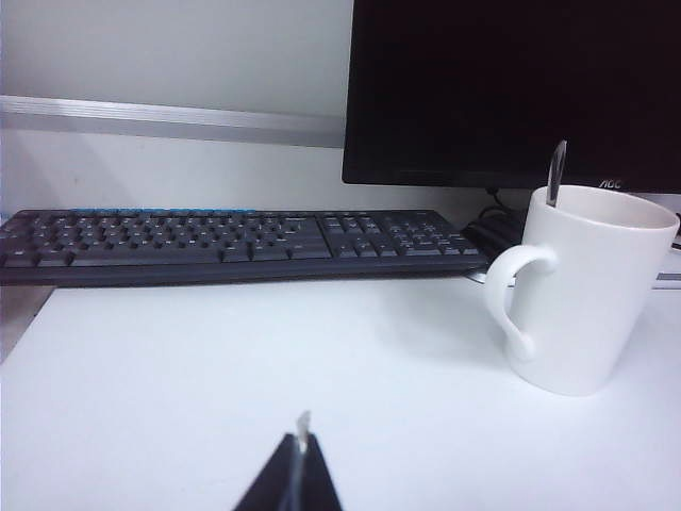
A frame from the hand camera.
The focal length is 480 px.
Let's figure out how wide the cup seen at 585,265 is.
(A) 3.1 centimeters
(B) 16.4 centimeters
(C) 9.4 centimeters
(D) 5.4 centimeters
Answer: C
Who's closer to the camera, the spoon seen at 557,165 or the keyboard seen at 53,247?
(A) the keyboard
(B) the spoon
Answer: B
